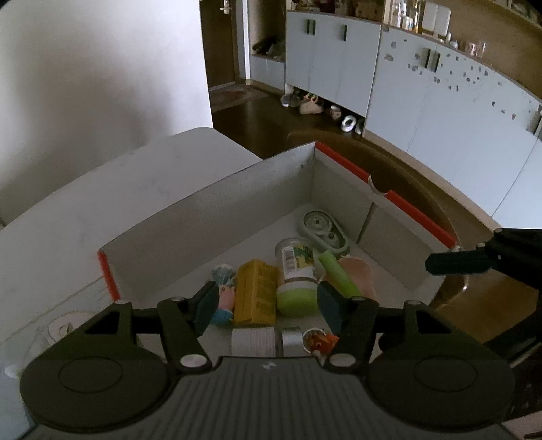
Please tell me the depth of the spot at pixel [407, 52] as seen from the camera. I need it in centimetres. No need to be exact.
Estimated at 113 cm.
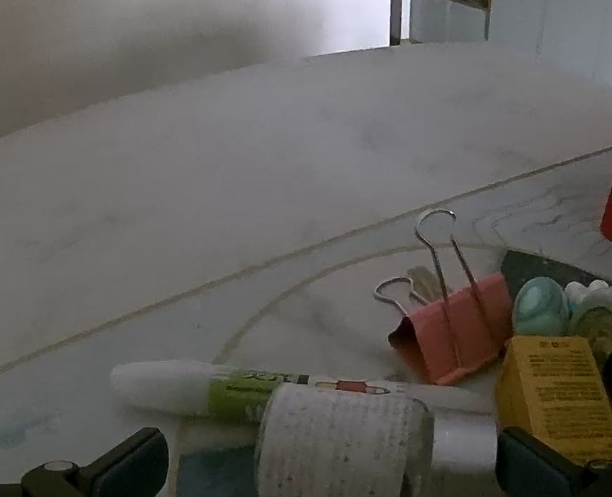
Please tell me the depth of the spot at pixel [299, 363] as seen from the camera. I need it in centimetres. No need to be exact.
Estimated at 20 cm.
